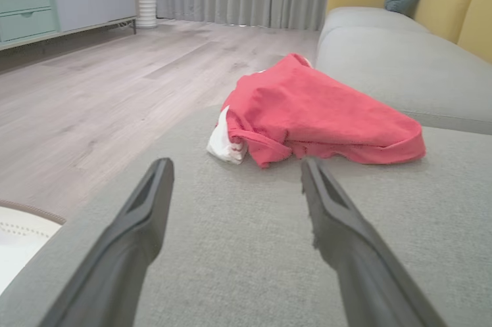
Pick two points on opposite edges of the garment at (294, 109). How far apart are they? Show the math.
True size ~ 20.4 cm
Opposite edges: (224, 112), (389, 107)
Size in pixels = sqrt((389 - 224)**2 + (112 - 107)**2) = 165 px
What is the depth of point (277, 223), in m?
0.292
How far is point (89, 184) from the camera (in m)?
0.960
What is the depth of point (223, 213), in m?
0.306
